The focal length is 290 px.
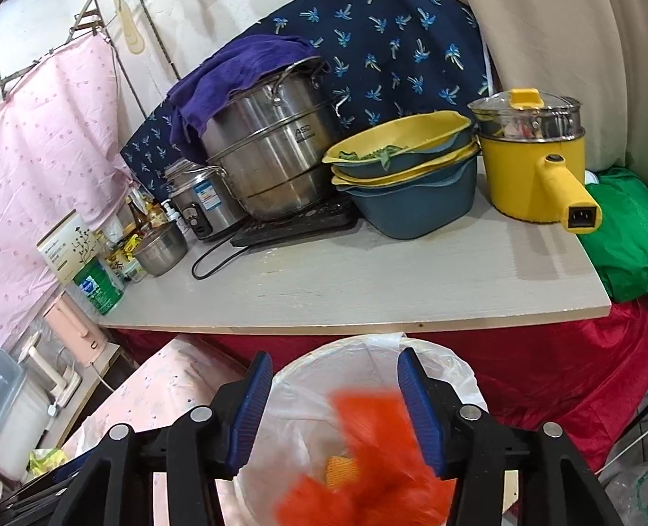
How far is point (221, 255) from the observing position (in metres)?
0.694

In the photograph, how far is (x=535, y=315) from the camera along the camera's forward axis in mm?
226

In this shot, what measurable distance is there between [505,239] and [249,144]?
428 millimetres

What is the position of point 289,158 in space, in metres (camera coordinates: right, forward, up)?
(-0.062, 0.490, 0.185)

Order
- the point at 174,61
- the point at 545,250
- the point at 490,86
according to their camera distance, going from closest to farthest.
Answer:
the point at 545,250 → the point at 490,86 → the point at 174,61

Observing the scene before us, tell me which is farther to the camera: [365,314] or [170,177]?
[170,177]

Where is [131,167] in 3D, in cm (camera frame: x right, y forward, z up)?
(-90.3, 110.8, 46.6)

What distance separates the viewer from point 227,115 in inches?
17.31

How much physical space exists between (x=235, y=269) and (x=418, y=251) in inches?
14.55

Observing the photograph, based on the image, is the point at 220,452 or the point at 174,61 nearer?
the point at 220,452

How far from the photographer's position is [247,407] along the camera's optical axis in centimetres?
8.5

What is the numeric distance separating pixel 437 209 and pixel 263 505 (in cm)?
41.2

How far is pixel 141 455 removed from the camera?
0.060m

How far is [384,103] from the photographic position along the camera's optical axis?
28.00 inches

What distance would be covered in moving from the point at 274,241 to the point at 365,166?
320 mm

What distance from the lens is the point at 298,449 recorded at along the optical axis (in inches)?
12.42

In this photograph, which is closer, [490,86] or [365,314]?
[365,314]

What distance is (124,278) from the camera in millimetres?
998

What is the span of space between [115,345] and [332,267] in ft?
2.546

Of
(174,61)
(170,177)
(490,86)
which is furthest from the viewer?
(174,61)

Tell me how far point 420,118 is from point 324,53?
395mm

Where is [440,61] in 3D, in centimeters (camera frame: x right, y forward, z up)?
(24.2, 48.4, 44.1)

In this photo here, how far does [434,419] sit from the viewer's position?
0.238 ft
